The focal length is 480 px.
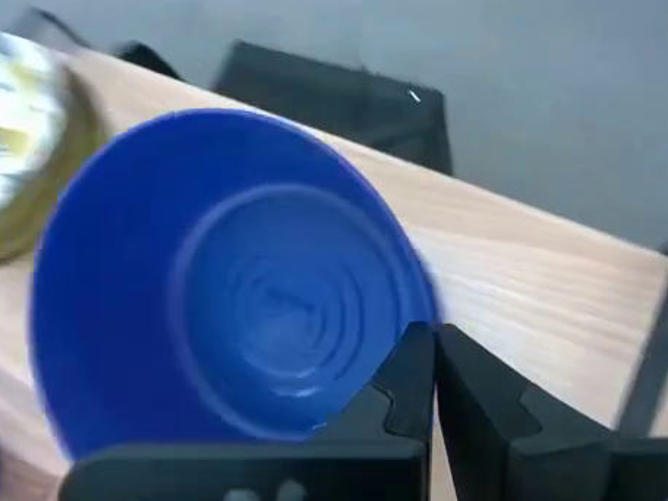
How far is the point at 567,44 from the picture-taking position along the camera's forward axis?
1.114 metres

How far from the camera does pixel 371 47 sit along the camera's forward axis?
1.236 m

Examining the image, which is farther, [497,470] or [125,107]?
[125,107]

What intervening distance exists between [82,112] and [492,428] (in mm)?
249

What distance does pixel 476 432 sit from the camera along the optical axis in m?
0.070

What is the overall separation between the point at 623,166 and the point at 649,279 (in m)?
0.965

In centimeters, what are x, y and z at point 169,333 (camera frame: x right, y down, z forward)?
(-5.7, 2.9, 17.2)

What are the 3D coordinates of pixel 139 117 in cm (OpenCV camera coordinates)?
(-12.3, -8.5, 32.0)

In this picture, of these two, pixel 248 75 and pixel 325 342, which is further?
pixel 248 75

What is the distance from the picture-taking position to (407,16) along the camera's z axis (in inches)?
49.17

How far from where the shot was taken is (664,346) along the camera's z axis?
162 mm

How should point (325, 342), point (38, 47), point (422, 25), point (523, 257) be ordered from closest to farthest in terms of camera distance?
point (325, 342)
point (523, 257)
point (38, 47)
point (422, 25)

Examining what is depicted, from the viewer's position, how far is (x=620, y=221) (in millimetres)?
985

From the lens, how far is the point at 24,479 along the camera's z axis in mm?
439

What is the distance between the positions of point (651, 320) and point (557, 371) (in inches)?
1.89

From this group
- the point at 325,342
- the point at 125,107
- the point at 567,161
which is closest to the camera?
the point at 325,342

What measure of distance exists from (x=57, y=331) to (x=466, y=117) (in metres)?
1.118

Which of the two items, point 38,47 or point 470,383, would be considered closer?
point 470,383

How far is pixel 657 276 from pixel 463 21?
1.193 m

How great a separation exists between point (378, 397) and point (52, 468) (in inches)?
18.57

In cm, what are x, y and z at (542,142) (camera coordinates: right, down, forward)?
(48.8, -25.2, 106.7)

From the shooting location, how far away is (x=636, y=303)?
0.665 feet

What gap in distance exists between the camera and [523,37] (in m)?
1.154
